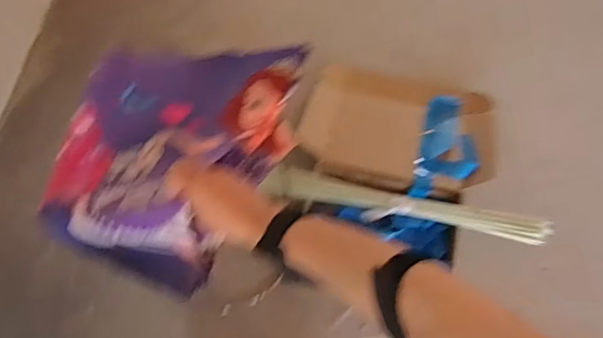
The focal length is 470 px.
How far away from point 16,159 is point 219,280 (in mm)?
511

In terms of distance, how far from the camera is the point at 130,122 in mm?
693

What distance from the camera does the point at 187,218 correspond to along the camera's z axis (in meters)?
0.563

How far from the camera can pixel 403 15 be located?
49.32 inches

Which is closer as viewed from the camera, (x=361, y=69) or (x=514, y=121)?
(x=514, y=121)

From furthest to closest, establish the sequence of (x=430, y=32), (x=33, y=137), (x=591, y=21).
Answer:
(x=430, y=32) > (x=33, y=137) > (x=591, y=21)

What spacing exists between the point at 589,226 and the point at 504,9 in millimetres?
517

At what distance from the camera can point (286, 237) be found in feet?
1.517

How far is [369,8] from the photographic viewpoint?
50.57 inches

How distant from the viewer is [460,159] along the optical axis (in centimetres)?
108.2

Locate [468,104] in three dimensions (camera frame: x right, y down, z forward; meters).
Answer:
(0.425, -0.163, 1.196)

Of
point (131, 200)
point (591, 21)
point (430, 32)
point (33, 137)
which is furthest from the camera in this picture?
point (430, 32)

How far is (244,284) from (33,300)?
1.530ft

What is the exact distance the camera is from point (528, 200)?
3.540 feet

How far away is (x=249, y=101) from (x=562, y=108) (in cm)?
72.3

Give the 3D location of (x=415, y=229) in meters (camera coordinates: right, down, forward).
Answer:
(0.244, 0.131, 1.010)

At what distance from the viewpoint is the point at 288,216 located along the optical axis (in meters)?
0.479

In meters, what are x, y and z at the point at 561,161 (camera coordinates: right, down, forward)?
(0.569, -0.016, 1.031)

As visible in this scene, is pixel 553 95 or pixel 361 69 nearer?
pixel 553 95

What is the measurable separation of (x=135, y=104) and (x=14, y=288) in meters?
0.621

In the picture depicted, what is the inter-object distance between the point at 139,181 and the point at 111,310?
0.573 metres

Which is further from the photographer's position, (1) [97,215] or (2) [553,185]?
(2) [553,185]

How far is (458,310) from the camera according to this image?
29.9 centimetres
